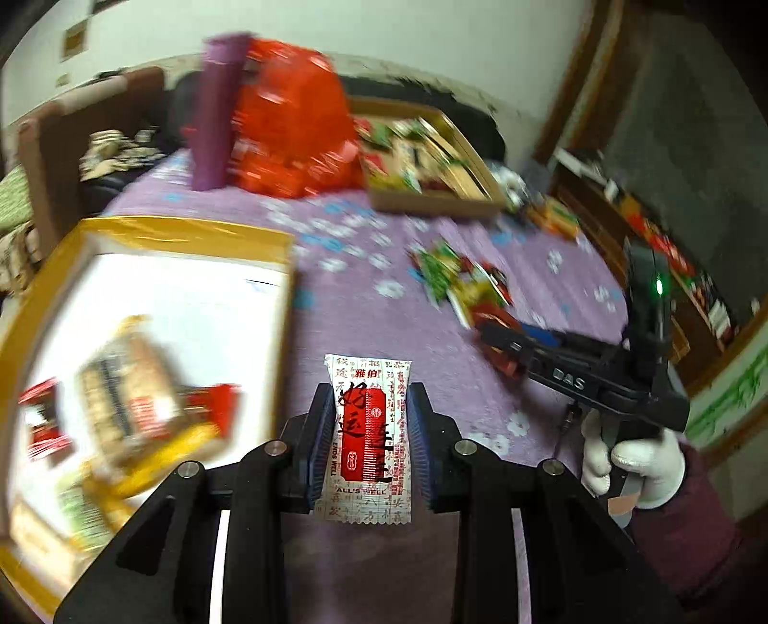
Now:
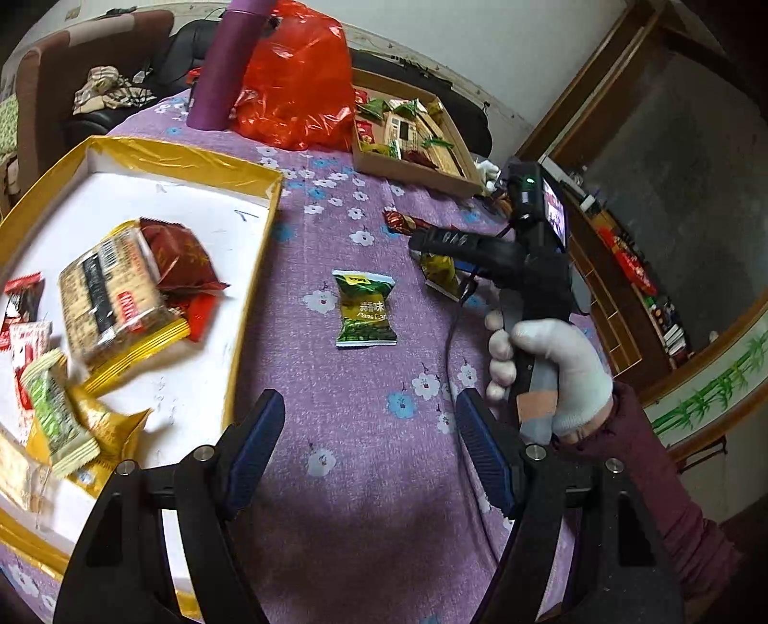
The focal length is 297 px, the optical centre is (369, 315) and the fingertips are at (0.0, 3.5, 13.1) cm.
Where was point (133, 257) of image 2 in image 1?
[144, 357]
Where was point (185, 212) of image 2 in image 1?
[196, 290]
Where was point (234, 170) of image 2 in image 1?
[240, 238]
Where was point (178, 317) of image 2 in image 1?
[198, 419]
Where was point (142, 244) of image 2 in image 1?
[151, 342]
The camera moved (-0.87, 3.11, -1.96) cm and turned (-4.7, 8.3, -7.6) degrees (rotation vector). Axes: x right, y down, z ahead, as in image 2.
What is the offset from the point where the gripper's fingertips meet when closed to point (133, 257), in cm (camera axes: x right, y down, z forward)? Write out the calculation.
Same point in image 1: (144, 357)
Lens distortion: large, but it has little effect on this depth
Corrected for the turn = (144, 357) rotated by (4.7, -8.3, 7.6) degrees = (66, 299)
Disparity in x = 66 - 133 = -67 px
Pixels from centre = 66 - 369 = -303 px
Depth = (focal length * move right - pixels from centre * move ahead) / disparity = (297 * (-0.87) - (-303) * (-1.96)) / (-67) = (-258.39 - 593.88) / (-67) = -852.27 / (-67) = 12.7 cm
Right of the camera ~ -13.5 cm
Down from the camera ~ -3.3 cm
Offset = (right, down, depth) - fingertips = (-13.5, -3.3, 12.7) - (0.0, 3.5, 13.1) = (-13.5, -6.8, -0.4) cm
If I closed now, would that point be between the fingertips? no
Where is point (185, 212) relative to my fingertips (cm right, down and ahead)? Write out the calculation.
Same point in image 1: (196, 290)
Lens distortion: too large to triangulate
Depth ~ 20.9 cm
Right of the camera ~ -15.9 cm
Down from the camera ~ -8.9 cm
Offset = (right, down, depth) - fingertips = (-15.9, -8.9, 20.9) - (0.0, 3.5, 13.1) = (-15.9, -12.4, 7.8) cm
If I closed now, would that point be between the fingertips? no
